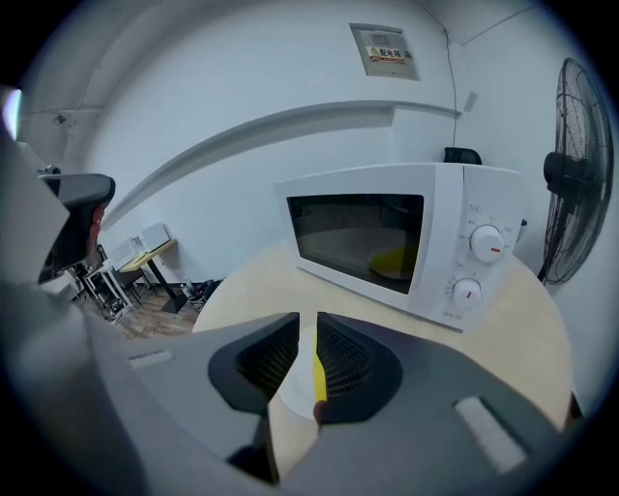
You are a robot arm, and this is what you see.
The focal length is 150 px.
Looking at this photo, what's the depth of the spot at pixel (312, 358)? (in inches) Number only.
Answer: 7.8
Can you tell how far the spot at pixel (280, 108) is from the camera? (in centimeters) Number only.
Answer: 75.8
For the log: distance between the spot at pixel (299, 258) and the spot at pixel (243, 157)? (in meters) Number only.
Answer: 1.110
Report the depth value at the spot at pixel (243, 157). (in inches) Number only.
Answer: 41.0
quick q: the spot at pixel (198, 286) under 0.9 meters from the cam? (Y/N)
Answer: N
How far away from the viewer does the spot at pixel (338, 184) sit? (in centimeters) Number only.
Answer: 22.0
